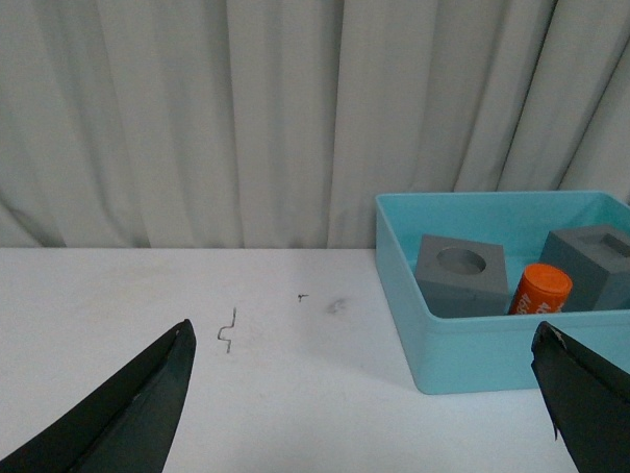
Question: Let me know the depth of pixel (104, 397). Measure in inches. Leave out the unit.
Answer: 2.9

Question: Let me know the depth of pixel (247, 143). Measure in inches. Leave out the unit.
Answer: 19.9

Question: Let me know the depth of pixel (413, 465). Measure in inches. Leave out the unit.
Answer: 13.2

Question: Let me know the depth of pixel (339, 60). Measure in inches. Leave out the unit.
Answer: 17.9

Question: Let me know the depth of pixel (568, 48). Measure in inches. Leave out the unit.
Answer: 18.0

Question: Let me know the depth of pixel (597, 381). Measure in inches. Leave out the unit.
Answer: 3.1

